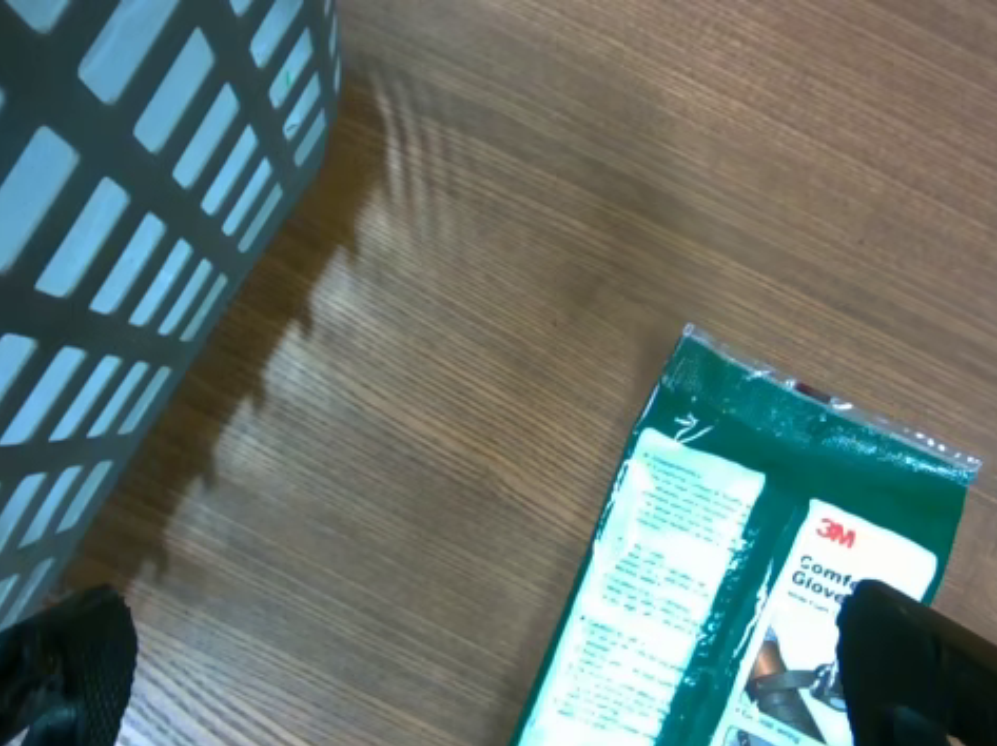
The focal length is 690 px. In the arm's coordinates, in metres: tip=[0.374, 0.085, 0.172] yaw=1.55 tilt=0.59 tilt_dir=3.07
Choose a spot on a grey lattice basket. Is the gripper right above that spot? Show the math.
Grey lattice basket: pixel (70, 144)
Where the gripper would land: (472, 525)
Error right in the image ≈ -0.076 m
Error up in the image ≈ 0.077 m
Image right, in the arm's axes = (cos(yaw), sin(yaw)) = (cos(1.55), sin(1.55)) = (0.021, 1.000)
Image up, in the arm's axes = (-sin(yaw), cos(yaw)) = (-1.000, 0.021)
Move = error right × image right + error up × image up = -0.076 × (0.021, 1.000) + 0.077 × (-1.000, 0.021) = (-0.079, -0.074) m
New position = tip + move = (0.374, 0.085) + (-0.079, -0.074) = (0.295, 0.011) m
Distance to move = √((-0.079)² + (-0.074)²) = 0.108 m
Lined up (within 0.02 m)? 0.108 ≥ 0.02, so no
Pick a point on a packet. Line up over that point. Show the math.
Packet: pixel (787, 498)
Where the gripper would land: (472, 525)
Error right in the image ≈ 0.123 m
Error up in the image ≈ 0.013 m
Image right, in the arm's axes = (cos(yaw), sin(yaw)) = (cos(1.55), sin(1.55)) = (0.021, 1.000)
Image up, in the arm's axes = (-sin(yaw), cos(yaw)) = (-1.000, 0.021)
Move = error right × image right + error up × image up = 0.123 × (0.021, 1.000) + 0.013 × (-1.000, 0.021) = (-0.010, 0.123) m
New position = tip + move = (0.374, 0.085) + (-0.010, 0.123) = (0.364, 0.208) m
Distance to move = √((-0.010)² + 0.123²) = 0.123 m
Lined up already (within 0.02 m)? 0.123 ≥ 0.02, so no
